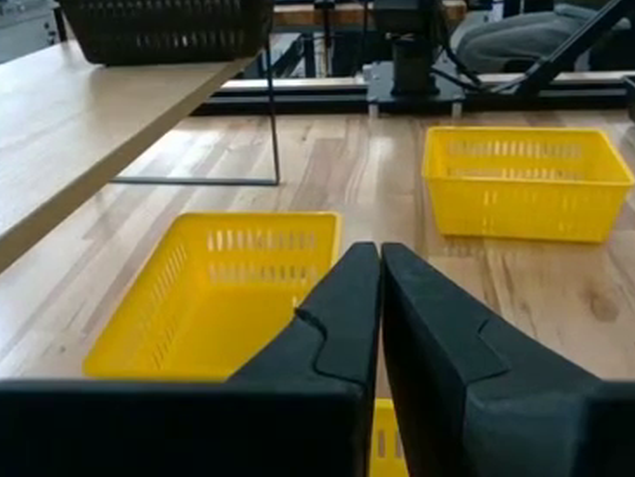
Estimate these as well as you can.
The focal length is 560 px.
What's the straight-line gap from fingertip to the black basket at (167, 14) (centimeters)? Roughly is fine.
Around 36 centimeters, I'd say.
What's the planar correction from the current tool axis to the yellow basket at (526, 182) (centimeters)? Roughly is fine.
Shift 14 centimeters right and 10 centimeters down.
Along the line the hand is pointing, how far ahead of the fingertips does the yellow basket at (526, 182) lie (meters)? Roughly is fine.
Approx. 0.31 meters.
